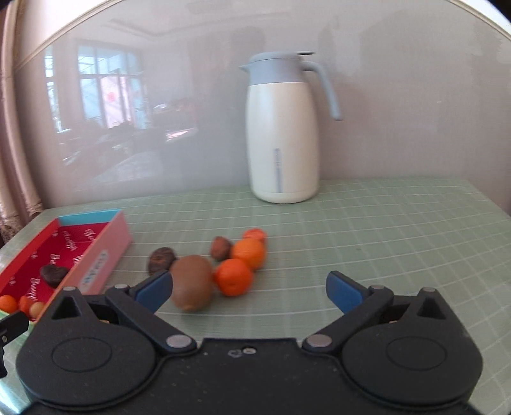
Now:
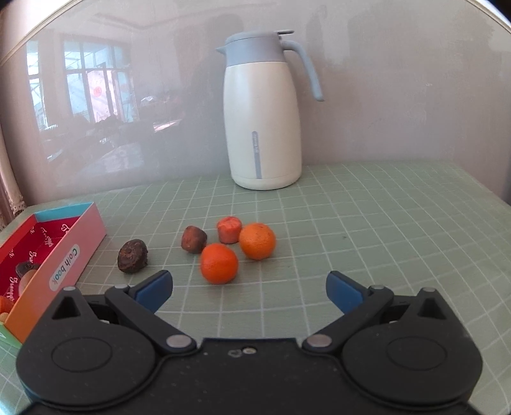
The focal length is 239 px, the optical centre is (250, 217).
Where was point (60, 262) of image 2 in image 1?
[89, 266]
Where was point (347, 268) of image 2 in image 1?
[361, 277]
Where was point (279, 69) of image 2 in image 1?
[300, 89]
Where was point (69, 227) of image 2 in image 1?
[95, 232]
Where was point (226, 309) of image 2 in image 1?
[253, 312]
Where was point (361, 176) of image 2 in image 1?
[374, 191]
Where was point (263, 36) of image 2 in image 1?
[286, 57]
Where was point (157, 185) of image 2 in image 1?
[180, 196]
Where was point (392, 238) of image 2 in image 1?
[402, 251]
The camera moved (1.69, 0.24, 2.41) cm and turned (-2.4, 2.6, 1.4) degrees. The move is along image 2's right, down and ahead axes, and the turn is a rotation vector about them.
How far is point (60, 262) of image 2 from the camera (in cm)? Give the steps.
Match in image 1: (89, 266)
Lens distortion: too large to triangulate
Depth ≈ 21.0 cm
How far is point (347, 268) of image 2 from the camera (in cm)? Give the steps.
Match in image 1: (361, 277)
Lens distortion: too large to triangulate
Depth ≈ 22.7 cm
